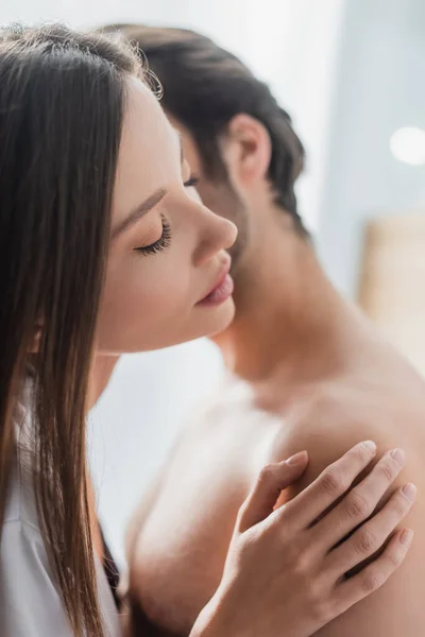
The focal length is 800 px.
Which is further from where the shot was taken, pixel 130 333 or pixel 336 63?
pixel 336 63

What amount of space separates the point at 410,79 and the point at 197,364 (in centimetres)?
86

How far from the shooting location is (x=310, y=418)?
0.77 metres

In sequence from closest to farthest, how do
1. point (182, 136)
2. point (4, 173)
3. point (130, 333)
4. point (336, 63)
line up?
point (4, 173), point (130, 333), point (182, 136), point (336, 63)

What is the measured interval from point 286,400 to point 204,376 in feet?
1.75

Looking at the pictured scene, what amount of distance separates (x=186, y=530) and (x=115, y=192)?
1.24 feet

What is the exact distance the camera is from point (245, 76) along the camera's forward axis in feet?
3.22

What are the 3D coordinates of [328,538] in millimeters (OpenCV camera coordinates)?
(97, 183, 664)

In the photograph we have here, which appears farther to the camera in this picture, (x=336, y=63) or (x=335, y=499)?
(x=336, y=63)

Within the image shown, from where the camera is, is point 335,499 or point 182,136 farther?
point 182,136

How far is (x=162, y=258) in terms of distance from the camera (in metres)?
0.73

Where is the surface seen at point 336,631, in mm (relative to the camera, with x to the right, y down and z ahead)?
(106, 267, 681)

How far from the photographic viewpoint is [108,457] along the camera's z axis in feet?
4.25

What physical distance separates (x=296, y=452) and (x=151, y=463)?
0.60 metres

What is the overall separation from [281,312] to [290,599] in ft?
1.29

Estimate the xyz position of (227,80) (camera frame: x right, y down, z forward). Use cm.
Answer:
(2, -29, 96)

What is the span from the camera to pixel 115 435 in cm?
122

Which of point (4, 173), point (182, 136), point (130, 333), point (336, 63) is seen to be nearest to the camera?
point (4, 173)

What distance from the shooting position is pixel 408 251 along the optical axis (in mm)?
1616

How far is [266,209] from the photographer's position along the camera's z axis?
1.00m

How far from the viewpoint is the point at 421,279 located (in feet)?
5.28

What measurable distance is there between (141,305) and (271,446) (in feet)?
0.64

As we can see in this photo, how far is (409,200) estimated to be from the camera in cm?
182
